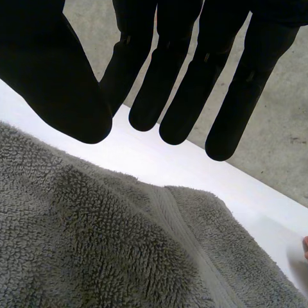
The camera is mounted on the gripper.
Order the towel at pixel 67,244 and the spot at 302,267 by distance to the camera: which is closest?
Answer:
the towel at pixel 67,244
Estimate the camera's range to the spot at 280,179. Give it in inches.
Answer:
21.0 inches
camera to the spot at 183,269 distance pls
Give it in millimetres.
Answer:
138 millimetres
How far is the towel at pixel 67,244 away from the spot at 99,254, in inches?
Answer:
0.7 inches
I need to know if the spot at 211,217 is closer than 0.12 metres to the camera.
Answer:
nope
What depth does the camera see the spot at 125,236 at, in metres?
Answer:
0.136 metres
